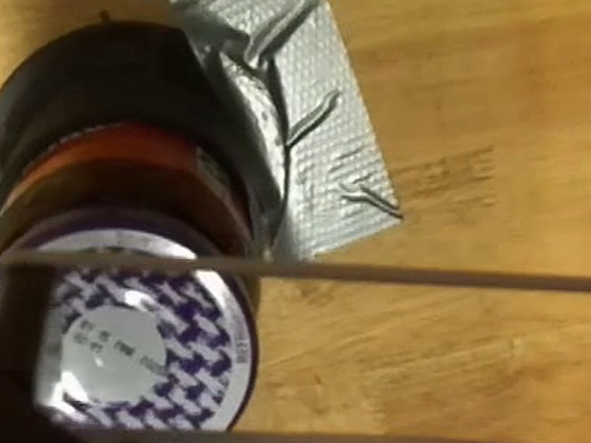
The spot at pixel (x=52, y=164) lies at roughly 26.8 centimeters from the camera.
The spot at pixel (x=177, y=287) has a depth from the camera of 23.5 centimeters.
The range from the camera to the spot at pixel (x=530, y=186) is 38.5 centimeters.
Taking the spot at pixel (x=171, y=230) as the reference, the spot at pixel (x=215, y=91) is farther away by 11.1 centimeters.
